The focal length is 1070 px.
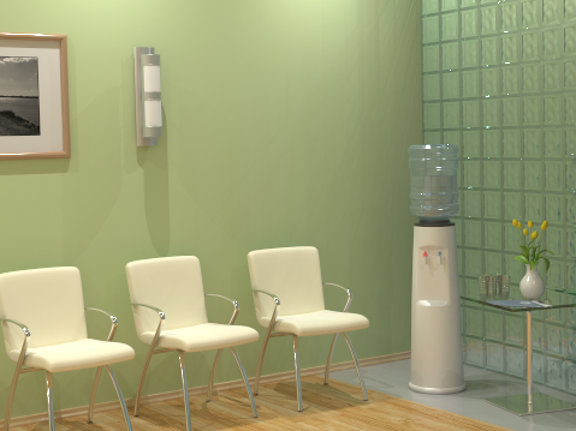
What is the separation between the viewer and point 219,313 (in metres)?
6.64

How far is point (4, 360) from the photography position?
19.3 ft

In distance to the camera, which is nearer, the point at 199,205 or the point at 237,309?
the point at 237,309

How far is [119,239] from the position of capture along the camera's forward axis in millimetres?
6233

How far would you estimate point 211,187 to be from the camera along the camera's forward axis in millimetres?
6571

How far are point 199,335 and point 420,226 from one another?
1.57 metres

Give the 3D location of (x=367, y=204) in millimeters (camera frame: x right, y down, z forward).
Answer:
(540, -74, 7273)

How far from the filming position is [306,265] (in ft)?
22.0

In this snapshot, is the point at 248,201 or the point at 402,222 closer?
the point at 248,201

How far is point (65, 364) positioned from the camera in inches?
207

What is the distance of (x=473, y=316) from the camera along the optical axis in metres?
7.19

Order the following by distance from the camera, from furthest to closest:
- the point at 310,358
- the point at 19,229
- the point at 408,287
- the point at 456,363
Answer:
the point at 408,287 > the point at 310,358 > the point at 456,363 > the point at 19,229

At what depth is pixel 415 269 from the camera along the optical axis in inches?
257

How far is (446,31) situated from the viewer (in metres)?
7.25

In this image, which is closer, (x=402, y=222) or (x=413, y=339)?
(x=413, y=339)

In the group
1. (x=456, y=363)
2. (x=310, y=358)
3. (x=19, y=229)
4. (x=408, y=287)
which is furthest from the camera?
(x=408, y=287)

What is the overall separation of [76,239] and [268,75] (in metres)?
1.65

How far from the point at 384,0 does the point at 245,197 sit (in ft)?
5.70

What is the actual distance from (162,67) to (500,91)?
2161 millimetres

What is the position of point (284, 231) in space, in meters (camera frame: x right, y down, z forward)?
(-0.02, 0.10, 6.89)

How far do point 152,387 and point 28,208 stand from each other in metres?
1.33

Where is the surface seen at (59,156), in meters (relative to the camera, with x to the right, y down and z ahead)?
(-1.29, -0.33, 5.98)

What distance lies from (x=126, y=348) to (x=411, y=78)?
10.0ft
